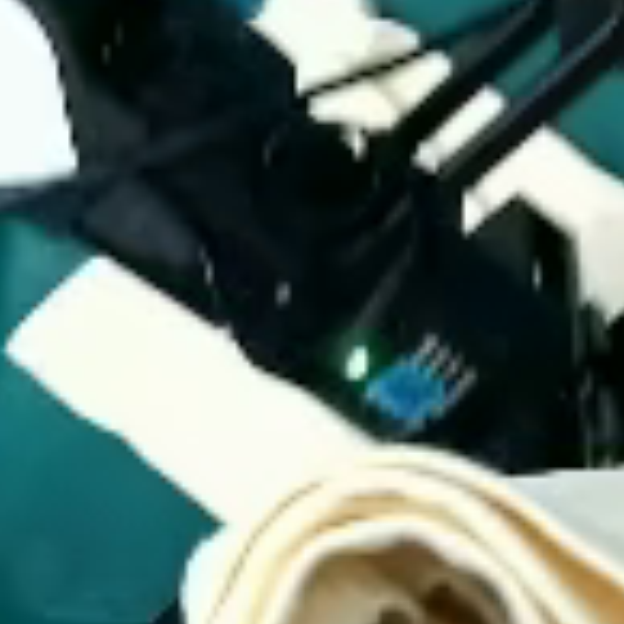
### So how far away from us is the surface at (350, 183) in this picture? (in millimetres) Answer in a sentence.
The surface at (350, 183) lies at roughly 356 mm from the camera.

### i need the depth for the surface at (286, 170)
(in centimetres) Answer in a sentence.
The surface at (286, 170) is at a depth of 34.9 cm.

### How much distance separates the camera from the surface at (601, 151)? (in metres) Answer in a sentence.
The distance from the camera to the surface at (601, 151) is 0.508 m.

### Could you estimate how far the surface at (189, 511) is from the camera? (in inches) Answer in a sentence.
The surface at (189, 511) lies at roughly 21.8 in from the camera.

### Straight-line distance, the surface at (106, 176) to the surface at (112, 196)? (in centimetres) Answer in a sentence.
distance from the surface at (106, 176) to the surface at (112, 196) is roughly 0.8 cm

